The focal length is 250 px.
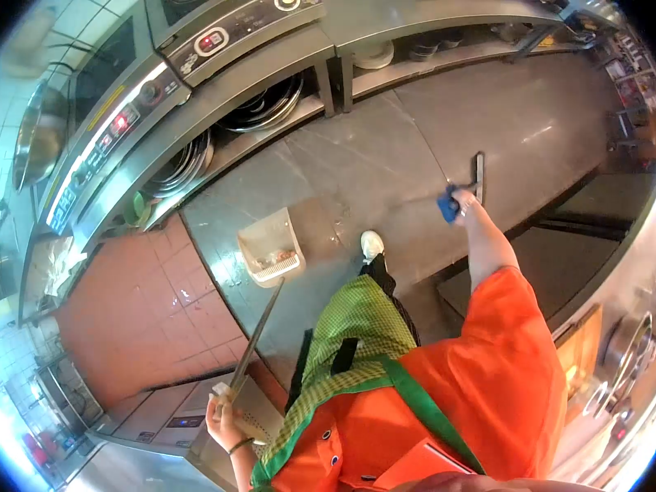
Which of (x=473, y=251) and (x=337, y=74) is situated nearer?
(x=473, y=251)

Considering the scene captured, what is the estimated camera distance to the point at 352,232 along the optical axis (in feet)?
3.760

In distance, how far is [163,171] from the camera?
0.787m

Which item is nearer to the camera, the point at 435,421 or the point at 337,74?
the point at 435,421

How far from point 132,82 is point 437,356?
1096 mm

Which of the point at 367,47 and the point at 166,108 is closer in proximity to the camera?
the point at 166,108

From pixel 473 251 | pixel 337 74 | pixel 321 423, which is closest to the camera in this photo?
pixel 321 423

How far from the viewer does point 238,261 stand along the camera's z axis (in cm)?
124.5

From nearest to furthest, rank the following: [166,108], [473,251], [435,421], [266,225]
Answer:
[435,421] < [473,251] < [166,108] < [266,225]

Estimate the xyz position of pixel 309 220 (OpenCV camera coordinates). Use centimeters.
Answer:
(-8.7, -11.7, 116.9)

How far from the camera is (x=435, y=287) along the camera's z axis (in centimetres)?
103.5

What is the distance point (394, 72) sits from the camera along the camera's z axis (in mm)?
855

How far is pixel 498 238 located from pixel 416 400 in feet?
1.001

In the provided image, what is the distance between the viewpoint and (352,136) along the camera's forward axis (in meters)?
1.104

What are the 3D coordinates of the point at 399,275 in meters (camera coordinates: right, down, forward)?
(0.328, 0.131, 1.114)

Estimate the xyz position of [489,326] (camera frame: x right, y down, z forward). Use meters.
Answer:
(0.174, 0.085, 0.218)

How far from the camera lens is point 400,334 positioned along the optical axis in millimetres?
544

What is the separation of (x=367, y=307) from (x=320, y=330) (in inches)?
6.46

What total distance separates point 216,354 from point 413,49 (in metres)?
1.870

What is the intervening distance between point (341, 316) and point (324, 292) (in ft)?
1.682

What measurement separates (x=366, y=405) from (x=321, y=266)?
0.968 meters

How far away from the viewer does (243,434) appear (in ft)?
1.160

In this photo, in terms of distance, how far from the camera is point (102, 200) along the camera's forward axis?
23.67 inches
